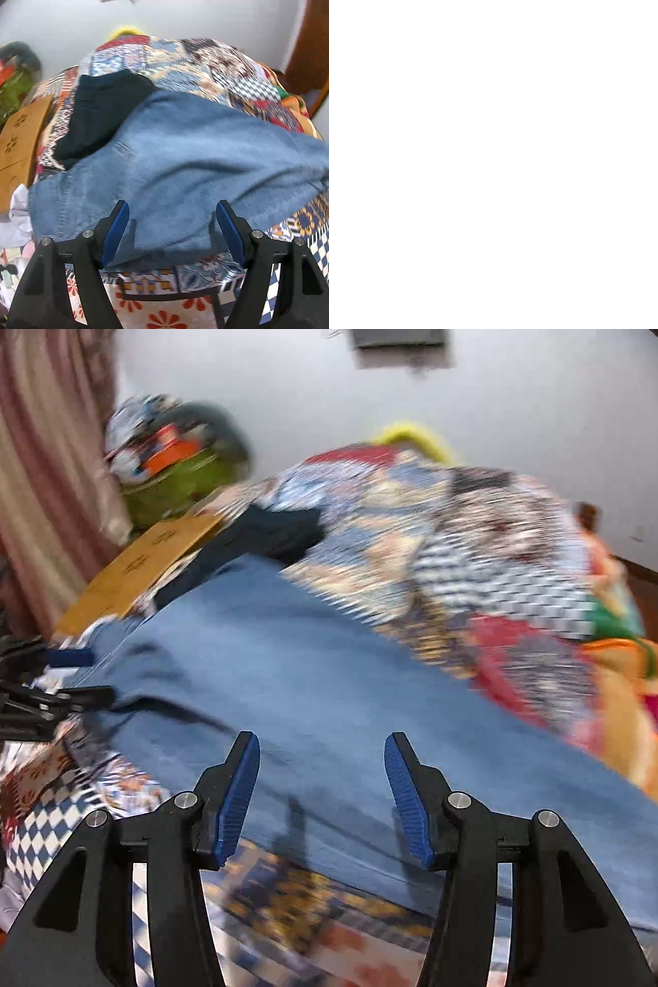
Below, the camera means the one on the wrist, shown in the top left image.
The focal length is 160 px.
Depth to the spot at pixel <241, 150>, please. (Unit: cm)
Estimated at 19.3 cm.
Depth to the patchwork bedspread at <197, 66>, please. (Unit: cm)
Estimated at 38.2 cm.
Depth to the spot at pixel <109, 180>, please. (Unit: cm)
Estimated at 19.5 cm.
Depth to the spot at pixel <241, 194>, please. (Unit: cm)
Estimated at 15.2 cm.
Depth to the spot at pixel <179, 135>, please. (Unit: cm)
Estimated at 21.4 cm.
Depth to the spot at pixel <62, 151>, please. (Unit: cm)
Estimated at 28.8 cm.
